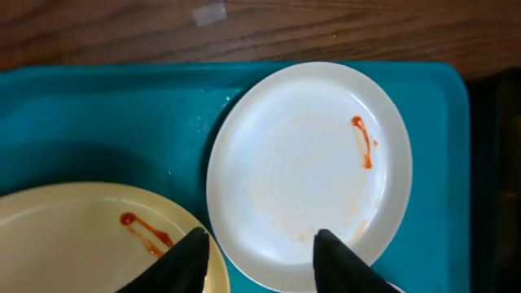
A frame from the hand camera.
The fingertips would draw even with the white plate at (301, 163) after a forward move of 12.8 centimeters.
The sideways correction needed to align the end effector with the white plate is 3.4 centimeters to the right.
